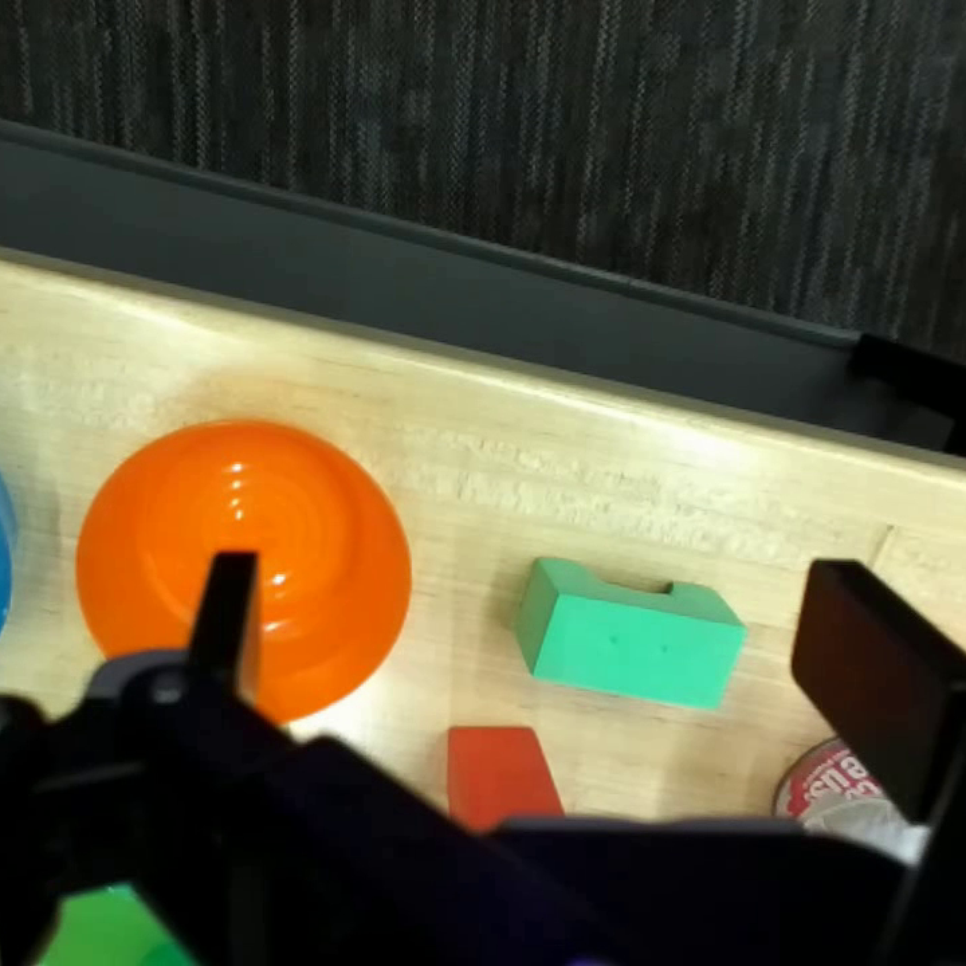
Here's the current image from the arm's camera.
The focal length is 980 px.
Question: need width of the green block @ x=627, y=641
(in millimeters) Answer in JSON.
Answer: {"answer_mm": 40}

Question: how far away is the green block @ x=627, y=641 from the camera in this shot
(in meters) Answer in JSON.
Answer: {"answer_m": 0.369}

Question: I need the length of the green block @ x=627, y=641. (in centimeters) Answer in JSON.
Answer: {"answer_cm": 8.3}

